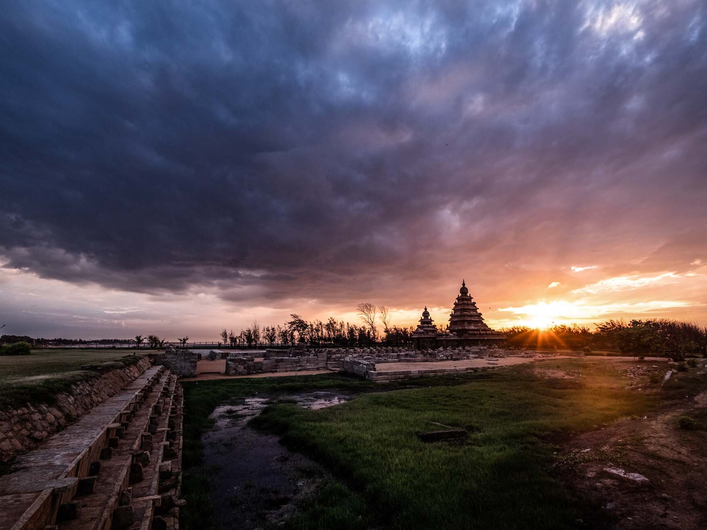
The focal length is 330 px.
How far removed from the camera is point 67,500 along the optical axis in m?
3.39

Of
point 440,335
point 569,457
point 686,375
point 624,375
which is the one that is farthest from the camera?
point 440,335

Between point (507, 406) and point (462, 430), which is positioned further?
point (507, 406)

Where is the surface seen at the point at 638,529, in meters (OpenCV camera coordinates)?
(3.72, 3.49, 4.47)

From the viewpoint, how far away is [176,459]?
22.0 ft

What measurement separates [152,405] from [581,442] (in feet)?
36.1

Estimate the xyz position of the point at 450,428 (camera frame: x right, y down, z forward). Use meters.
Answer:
(2.62, 4.50, 9.09)

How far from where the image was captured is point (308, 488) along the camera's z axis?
6117 millimetres

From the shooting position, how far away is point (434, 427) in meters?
9.08

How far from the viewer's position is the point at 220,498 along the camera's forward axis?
5812 millimetres

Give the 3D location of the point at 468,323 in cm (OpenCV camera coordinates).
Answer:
(1777, 928, 5189)

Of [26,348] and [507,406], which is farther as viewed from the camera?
[26,348]

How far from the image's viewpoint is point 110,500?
11.3ft

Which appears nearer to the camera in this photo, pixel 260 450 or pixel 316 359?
pixel 260 450

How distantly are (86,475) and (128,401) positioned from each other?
183 inches

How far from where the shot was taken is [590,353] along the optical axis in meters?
37.7

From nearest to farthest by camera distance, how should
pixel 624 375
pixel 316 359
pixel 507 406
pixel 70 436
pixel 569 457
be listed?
pixel 70 436
pixel 569 457
pixel 507 406
pixel 624 375
pixel 316 359

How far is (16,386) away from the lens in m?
6.33

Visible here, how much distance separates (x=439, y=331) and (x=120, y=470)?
56869 millimetres

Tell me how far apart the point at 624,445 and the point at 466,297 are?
1901 inches

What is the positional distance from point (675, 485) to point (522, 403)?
22.1 feet

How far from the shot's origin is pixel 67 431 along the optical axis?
18.7 ft

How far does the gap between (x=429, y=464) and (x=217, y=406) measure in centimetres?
980
